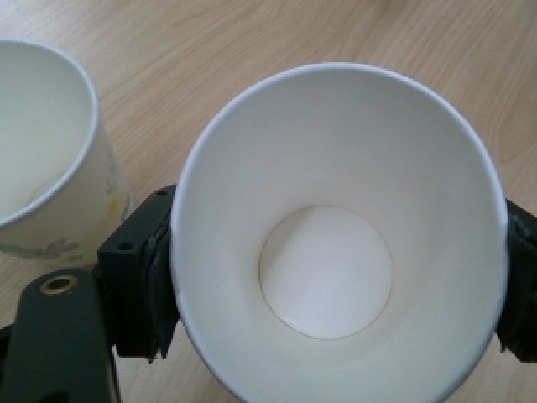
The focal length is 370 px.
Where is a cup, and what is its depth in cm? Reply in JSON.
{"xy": [339, 209], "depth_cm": 13.5}
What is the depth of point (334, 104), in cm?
9.3
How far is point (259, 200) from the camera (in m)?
0.11
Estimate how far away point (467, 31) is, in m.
0.27
